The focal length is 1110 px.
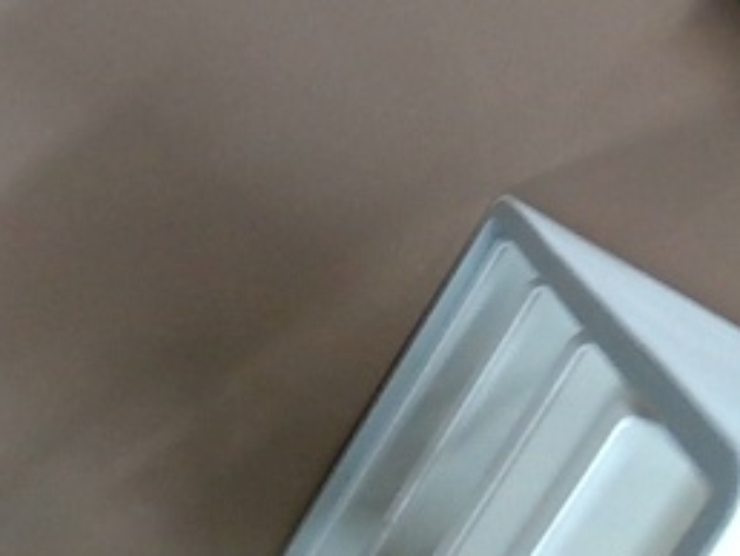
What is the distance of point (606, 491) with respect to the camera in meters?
0.303

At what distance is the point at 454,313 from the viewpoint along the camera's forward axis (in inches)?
19.60

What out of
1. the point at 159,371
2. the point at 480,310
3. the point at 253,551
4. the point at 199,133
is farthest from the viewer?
the point at 253,551

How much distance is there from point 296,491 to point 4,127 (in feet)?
0.750

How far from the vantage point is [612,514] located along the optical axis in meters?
0.295

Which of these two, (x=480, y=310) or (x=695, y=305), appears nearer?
(x=480, y=310)

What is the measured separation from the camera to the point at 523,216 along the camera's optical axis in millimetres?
477

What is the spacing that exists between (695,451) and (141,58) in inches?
12.50

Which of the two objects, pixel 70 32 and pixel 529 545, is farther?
pixel 70 32

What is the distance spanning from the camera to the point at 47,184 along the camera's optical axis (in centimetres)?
51.0

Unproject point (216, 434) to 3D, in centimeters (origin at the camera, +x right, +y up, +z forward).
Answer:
(-7.6, -7.6, 55.6)

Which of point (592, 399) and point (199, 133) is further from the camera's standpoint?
point (199, 133)

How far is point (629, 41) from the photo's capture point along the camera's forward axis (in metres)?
0.500

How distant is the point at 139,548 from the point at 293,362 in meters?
0.128

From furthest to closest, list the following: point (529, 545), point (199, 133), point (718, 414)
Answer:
point (199, 133)
point (529, 545)
point (718, 414)

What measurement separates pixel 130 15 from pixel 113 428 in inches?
7.96

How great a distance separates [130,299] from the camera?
531mm

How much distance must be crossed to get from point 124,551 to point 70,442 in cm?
6.6

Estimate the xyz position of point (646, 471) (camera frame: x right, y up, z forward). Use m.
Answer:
(0.071, -0.049, 0.290)

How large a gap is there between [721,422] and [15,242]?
0.355 m

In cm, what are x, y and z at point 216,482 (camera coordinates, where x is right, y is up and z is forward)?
(-7.7, -10.2, 56.5)

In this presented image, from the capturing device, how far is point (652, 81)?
1.664ft

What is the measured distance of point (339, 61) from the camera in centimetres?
49.8
